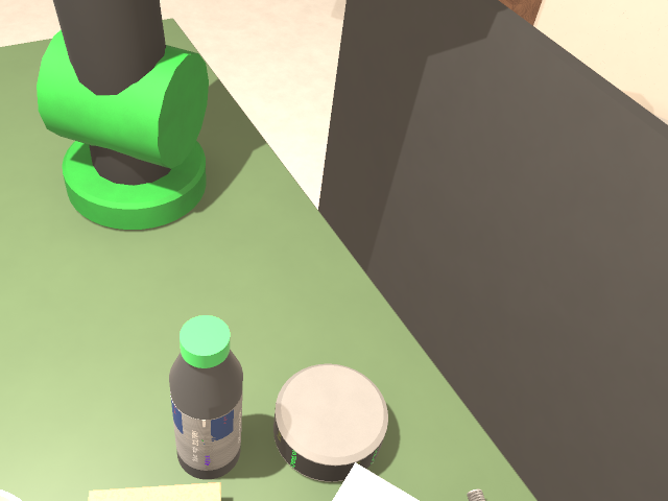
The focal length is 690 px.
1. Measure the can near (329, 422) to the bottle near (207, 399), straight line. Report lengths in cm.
11.5 cm.
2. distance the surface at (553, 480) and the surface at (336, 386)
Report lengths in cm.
59.6 cm.
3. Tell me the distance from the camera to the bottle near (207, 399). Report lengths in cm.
42.4 cm.
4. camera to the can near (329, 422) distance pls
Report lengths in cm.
50.4 cm.
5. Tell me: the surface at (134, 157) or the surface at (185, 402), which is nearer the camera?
The surface at (185, 402).
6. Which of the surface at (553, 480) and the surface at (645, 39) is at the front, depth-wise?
The surface at (553, 480).
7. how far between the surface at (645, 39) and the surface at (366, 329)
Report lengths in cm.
216.7 cm.
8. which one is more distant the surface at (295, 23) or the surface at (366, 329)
The surface at (295, 23).
